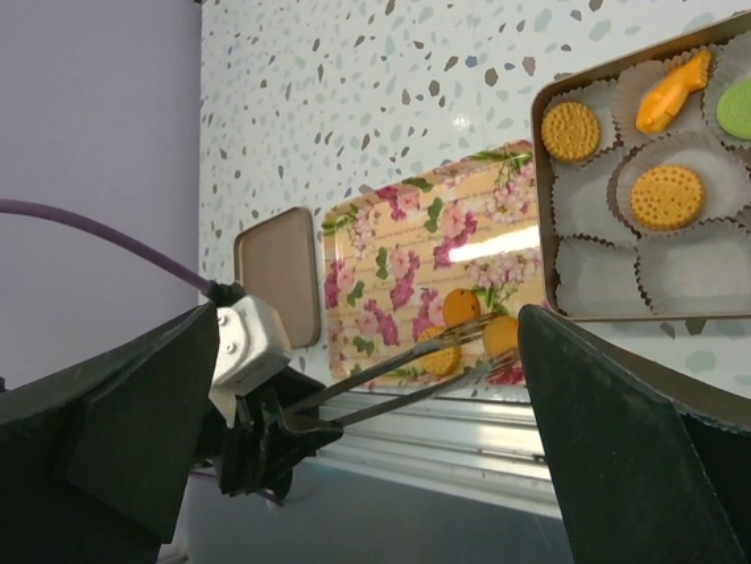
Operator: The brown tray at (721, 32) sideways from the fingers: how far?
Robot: Right: 23.0 centimeters.
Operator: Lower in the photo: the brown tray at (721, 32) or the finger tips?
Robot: The finger tips.
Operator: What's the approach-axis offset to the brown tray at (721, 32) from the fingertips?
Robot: 24.6 centimeters.
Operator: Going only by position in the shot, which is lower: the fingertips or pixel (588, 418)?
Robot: Pixel (588, 418).
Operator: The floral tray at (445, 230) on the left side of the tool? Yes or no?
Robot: No.
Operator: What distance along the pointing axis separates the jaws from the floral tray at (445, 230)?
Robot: 27.3 centimeters.
